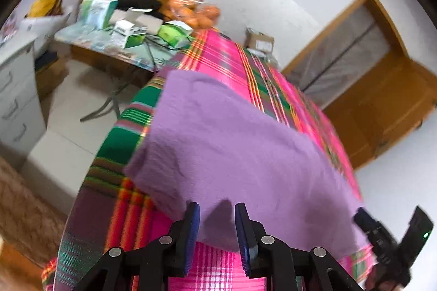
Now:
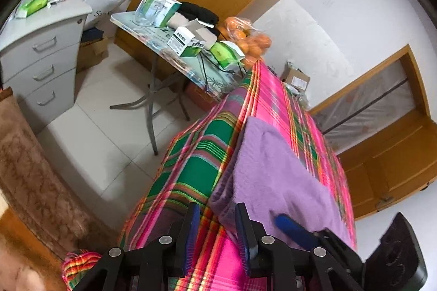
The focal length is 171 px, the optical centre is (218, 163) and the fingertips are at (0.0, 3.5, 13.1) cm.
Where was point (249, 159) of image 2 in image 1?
[170, 110]
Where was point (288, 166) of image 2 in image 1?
[234, 113]
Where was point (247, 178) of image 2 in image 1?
[169, 131]
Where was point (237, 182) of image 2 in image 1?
[152, 137]
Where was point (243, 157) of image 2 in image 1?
[161, 109]
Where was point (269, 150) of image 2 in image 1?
[201, 97]
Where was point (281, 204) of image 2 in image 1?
[233, 158]
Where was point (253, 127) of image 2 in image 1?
[177, 78]
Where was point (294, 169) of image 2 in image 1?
[245, 115]
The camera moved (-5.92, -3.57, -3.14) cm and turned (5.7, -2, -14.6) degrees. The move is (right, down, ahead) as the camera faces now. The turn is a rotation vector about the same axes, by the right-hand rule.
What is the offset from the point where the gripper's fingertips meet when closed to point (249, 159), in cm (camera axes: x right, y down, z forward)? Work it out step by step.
Same point in image 1: (170, 110)
Lens distortion: small
Corrected for the turn = (170, 110) rotated by (-5.7, 2, 14.6) degrees = (190, 119)
Parallax in x = 190 − 249 = -59 px
Pixels from centre = 190 − 218 = -28 px
Depth = (focal length × move right − pixels from centre × move ahead) / parallax = (171 × (-5.92) − (-28) × (-3.14)) / (-59) = (-1012.32 − 87.92) / (-59) = -1100.24 / (-59) = 18.6 cm
Right of the camera = (x − centre x) × depth / focal length = (249 − 218) × 18.6 / 171 = 3.4 cm
Down from the camera = (y − centre y) × depth / focal length = (159 − 163) × 18.6 / 171 = -0.4 cm
From the fingertips = (right, down, depth) − fingertips = (3.4, -0.4, 18.6) − (0.0, 3.5, 13.1) = (3.4, -3.9, 5.5) cm
Between the fingers? no
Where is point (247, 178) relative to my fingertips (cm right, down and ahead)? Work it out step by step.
Same point in image 1: (169, 131)
Lens distortion: small
Corrected for the turn = (169, 131) rotated by (-5.7, 2, 14.6) degrees = (183, 138)
Parallax in x = 183 − 247 = -64 px
Pixels from centre = 183 − 218 = -35 px
Depth = (focal length × move right − pixels from centre × move ahead) / parallax = (171 × (-5.92) − (-35) × (-3.14)) / (-64) = (-1012.32 − 109.9) / (-64) = -1122.22 / (-64) = 17.5 cm
Right of the camera = (x − centre x) × depth / focal length = (247 − 218) × 17.5 / 171 = 3.0 cm
Down from the camera = (y − centre y) × depth / focal length = (178 − 163) × 17.5 / 171 = 1.5 cm
From the fingertips = (right, down, depth) − fingertips = (3.0, 1.5, 17.5) − (0.0, 3.5, 13.1) = (3.0, -2.0, 4.4) cm
Between the fingers? no
